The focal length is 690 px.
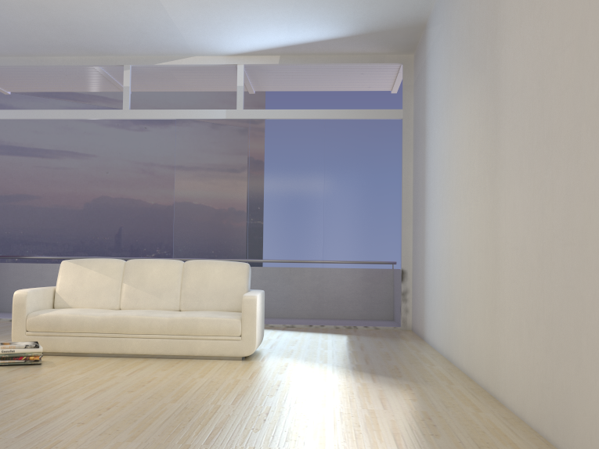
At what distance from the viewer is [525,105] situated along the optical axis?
3.88 meters

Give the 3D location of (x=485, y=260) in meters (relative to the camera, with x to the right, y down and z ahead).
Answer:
(1.27, 0.25, 4.80)

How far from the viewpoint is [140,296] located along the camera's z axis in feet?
21.4

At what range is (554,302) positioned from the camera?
10.9ft

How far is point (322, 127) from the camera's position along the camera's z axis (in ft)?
30.1

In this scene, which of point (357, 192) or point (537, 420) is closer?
point (537, 420)

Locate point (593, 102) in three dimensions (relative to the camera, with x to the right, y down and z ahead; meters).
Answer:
(1.20, -0.49, 2.87)

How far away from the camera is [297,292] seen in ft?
29.7

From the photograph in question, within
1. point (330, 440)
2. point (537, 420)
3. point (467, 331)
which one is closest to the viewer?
point (330, 440)

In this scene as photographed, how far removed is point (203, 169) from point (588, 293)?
22.5 ft

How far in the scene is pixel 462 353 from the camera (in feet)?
18.2

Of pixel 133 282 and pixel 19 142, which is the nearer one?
pixel 133 282

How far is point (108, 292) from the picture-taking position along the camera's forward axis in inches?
258

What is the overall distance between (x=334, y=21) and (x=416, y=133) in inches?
68.8

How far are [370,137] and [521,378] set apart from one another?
5.66 meters

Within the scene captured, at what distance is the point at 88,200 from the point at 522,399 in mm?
11618

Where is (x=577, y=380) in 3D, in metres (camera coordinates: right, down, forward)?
(1.19, 0.67, 3.00)

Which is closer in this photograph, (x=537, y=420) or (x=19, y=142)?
(x=537, y=420)

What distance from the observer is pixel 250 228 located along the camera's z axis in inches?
360

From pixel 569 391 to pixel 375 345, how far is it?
4166 millimetres

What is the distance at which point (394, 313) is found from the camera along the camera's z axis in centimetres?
900

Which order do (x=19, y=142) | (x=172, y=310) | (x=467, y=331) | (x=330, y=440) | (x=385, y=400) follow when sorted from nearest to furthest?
(x=330, y=440) → (x=385, y=400) → (x=467, y=331) → (x=172, y=310) → (x=19, y=142)

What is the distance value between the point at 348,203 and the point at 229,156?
66.8 inches
